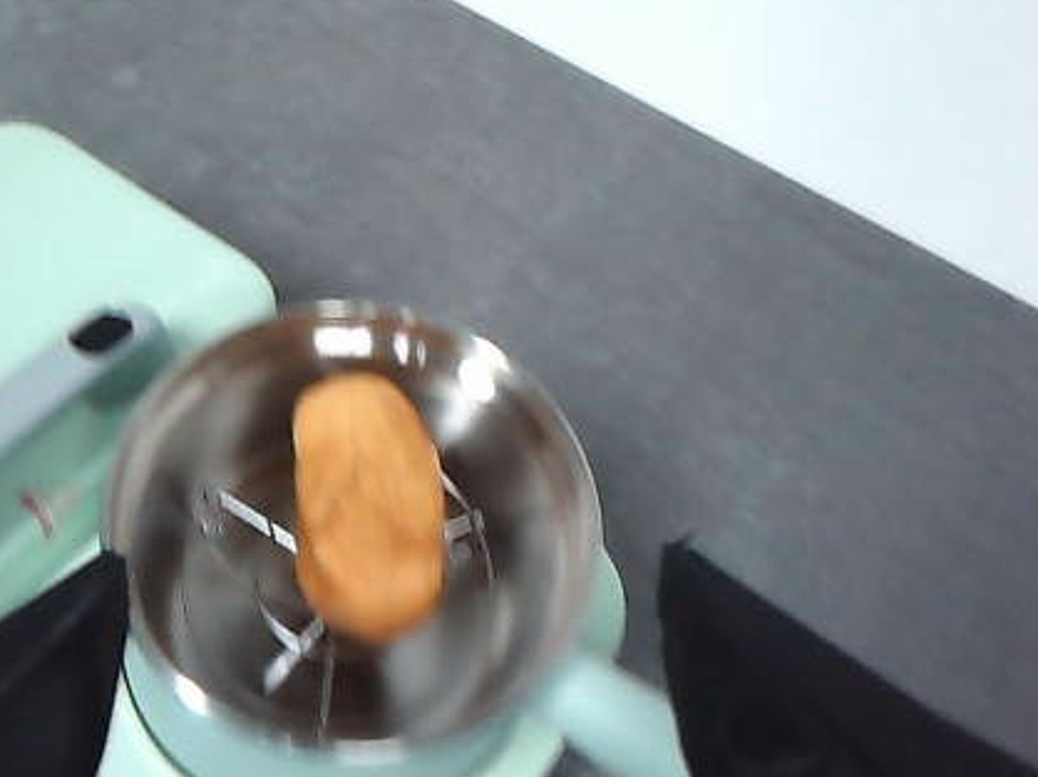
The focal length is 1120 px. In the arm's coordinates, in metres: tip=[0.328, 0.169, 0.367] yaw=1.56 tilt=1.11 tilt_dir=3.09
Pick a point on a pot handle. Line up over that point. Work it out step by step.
Pot handle: pixel (609, 716)
Spot straight below the gripper: below the image
Gap right in the image ≈ 0.085 m
Gap up in the image ≈ 0.079 m
Image right, in the arm's axes = (cos(yaw), sin(yaw)) = (cos(1.56), sin(1.56)) = (0.011, 1.000)
Image up, in the arm's axes = (-sin(yaw), cos(yaw)) = (-1.000, 0.011)
Move = gap right × image right + gap up × image up = 0.085 × (0.011, 1.000) + 0.079 × (-1.000, 0.011) = (-0.078, 0.086) m
Target = tip + move = (0.328, 0.169) + (-0.078, 0.086) = (0.250, 0.255) m
Length of the move = √((-0.078)² + 0.086²) = 0.116 m
Lined up before moving (within 0.02 m)? 0.116 ≥ 0.02, so no
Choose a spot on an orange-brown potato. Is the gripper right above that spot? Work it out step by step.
Orange-brown potato: pixel (366, 480)
Spot straight below the gripper: below the image
Gap right in the image ≈ 0.007 m
Gap up in the image ≈ 0.139 m
Image right, in the arm's axes = (cos(yaw), sin(yaw)) = (cos(1.56), sin(1.56)) = (0.011, 1.000)
Image up, in the arm's axes = (-sin(yaw), cos(yaw)) = (-1.000, 0.011)
Move = gap right × image right + gap up × image up = 0.007 × (0.011, 1.000) + 0.139 × (-1.000, 0.011) = (-0.139, 0.009) m
Target = tip + move = (0.328, 0.169) + (-0.139, 0.009) = (0.189, 0.178) m
Length of the move = √((-0.139)² + 0.009²) = 0.139 m
Lined up (within 0.02 m)? 0.139 ≥ 0.02, so no
